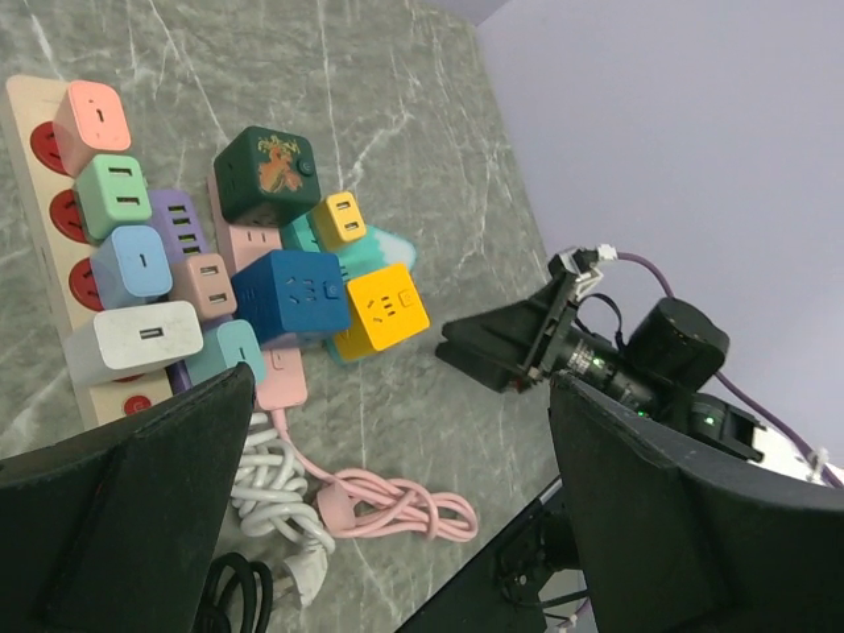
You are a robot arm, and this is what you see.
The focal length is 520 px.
### When the gripper slides sideways to push the blue cube plug near <129, 267>, which side of the gripper leads, right or left, from the camera's view?
A) right
B) left
B

### Would a rightward sideways sweep of the gripper, in the camera's view, be the direction that could clip the blue cube plug near <129, 267>?
A) no
B) yes
A

